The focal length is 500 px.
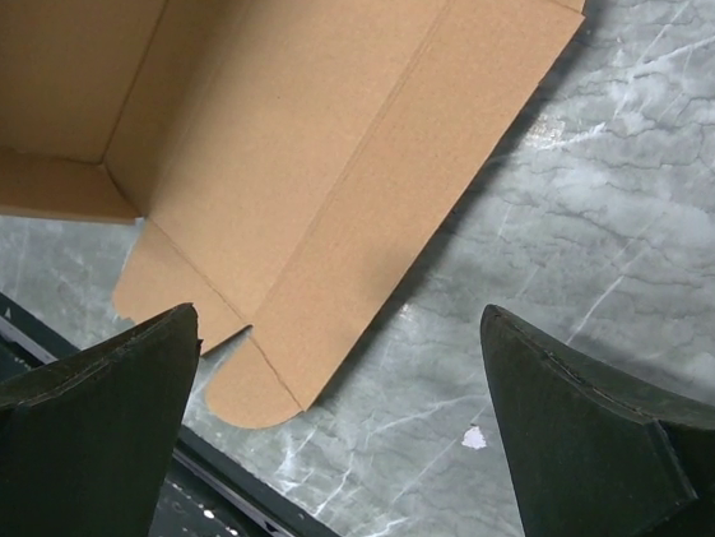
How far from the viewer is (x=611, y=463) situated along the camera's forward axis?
0.073m

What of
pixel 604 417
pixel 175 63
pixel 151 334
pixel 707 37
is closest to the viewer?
pixel 604 417

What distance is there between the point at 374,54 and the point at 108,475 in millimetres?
173

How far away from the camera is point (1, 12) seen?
20.3 centimetres

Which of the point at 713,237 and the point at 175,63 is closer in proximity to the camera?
the point at 713,237

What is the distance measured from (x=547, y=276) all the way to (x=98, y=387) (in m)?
0.142

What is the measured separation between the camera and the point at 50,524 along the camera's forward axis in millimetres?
79

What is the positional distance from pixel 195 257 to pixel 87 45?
0.375 feet

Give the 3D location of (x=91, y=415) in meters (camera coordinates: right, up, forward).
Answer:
(-0.048, -0.026, 0.090)

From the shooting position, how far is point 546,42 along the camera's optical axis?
0.551ft

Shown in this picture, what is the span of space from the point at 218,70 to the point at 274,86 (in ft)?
0.118

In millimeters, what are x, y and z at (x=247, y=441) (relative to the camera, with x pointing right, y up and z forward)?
(-54, -85, 248)

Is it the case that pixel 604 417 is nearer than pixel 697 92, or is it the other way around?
pixel 604 417

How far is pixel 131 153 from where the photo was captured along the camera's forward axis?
0.274m

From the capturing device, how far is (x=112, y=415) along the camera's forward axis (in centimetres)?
9.7

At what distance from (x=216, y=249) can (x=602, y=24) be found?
0.188 m

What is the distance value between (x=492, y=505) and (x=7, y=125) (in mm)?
272

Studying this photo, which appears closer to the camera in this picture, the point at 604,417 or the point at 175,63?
the point at 604,417

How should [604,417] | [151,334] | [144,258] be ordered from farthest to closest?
[144,258] → [151,334] → [604,417]

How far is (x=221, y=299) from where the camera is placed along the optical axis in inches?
9.80

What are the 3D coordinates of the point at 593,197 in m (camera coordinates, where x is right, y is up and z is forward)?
(0.079, 0.024, 0.167)

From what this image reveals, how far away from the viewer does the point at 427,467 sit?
20.2 cm

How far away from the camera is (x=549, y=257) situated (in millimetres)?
174
